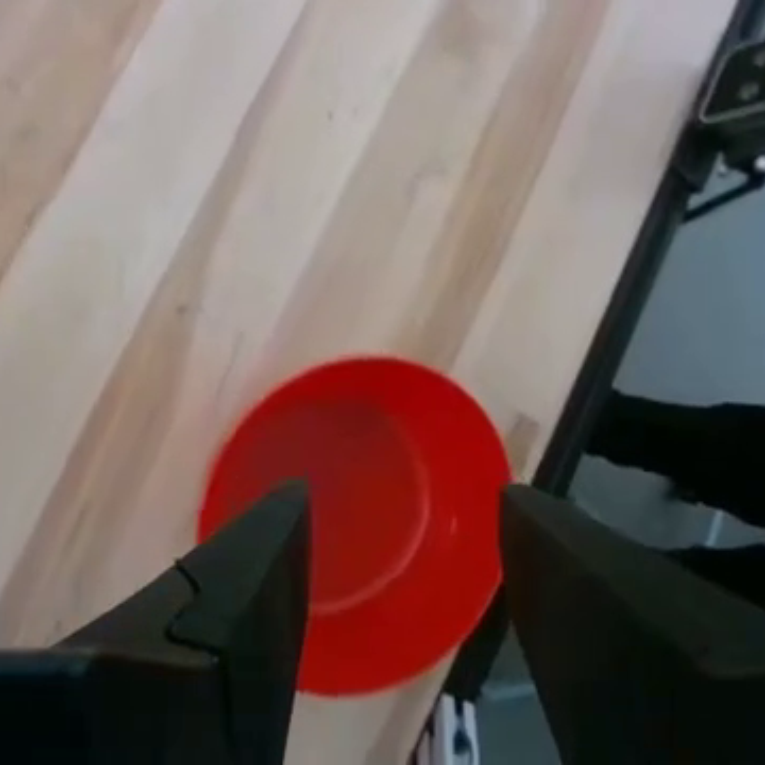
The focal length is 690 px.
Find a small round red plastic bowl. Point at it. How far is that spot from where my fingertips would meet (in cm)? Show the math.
Where the fingertips would meet: at (408, 506), depth ≈ 11.0 cm
Small round red plastic bowl: at (368, 428), depth ≈ 28.3 cm
Ahead = object depth − fingertip depth = 28.3 − 11.0 = 17.3 cm
Right of the fingertips ≈ 0.0 cm
Down from the fingertips ≈ -0.2 cm
Distance = √(ahead² + right² + down²) = √(17.3² + 0.0² + (-0.2)²) = 17.3 cm
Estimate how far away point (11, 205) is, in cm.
23.1
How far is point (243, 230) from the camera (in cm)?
26.5
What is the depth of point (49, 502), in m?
0.242
